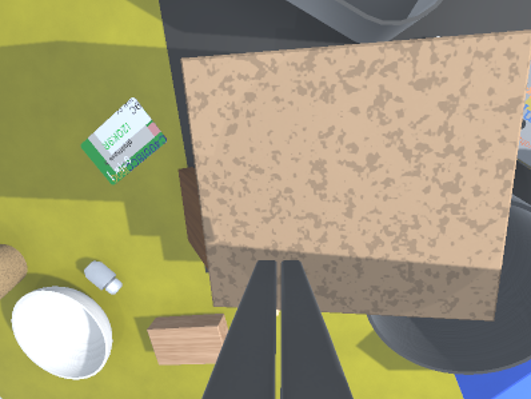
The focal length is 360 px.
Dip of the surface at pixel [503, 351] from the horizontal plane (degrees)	90
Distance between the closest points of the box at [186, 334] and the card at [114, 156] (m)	0.169
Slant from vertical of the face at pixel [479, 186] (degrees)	90
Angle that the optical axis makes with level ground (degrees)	68
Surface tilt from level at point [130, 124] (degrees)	0
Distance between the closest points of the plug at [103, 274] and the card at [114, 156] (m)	0.096
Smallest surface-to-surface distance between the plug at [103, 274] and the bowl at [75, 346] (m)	0.017
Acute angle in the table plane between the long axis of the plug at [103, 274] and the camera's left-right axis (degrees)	41
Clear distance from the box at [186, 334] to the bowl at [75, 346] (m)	0.044
